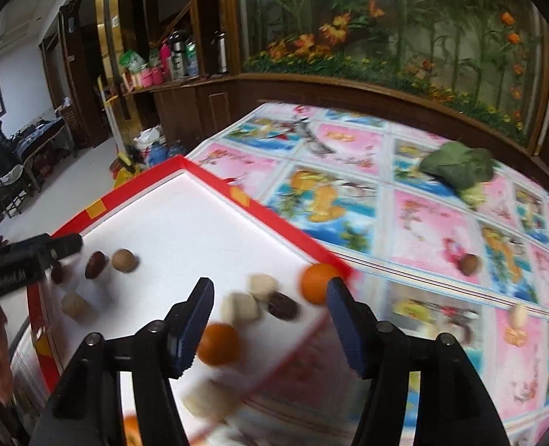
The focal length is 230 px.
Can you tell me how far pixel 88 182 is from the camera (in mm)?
1730

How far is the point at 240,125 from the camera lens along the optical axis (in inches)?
15.69

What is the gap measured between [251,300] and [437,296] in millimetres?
165

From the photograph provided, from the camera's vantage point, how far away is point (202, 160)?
31.4cm

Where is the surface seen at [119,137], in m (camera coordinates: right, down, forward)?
(-1.262, -0.706, 1.471)

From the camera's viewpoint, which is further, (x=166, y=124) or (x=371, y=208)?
(x=166, y=124)

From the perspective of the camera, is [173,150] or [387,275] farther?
[173,150]

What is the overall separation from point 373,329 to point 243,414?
0.11 m

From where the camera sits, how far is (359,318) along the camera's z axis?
0.08 m

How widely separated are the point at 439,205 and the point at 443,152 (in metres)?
0.09

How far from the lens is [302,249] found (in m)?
0.19

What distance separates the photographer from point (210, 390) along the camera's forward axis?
102 mm

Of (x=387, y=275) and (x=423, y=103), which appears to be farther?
(x=423, y=103)

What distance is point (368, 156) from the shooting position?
0.33 meters

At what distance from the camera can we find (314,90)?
3.218 feet

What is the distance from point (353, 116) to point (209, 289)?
423 mm

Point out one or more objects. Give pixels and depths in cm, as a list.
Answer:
- worktop (439, 217): 23.2 cm

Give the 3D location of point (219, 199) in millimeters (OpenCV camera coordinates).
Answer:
(-60, -25, 244)
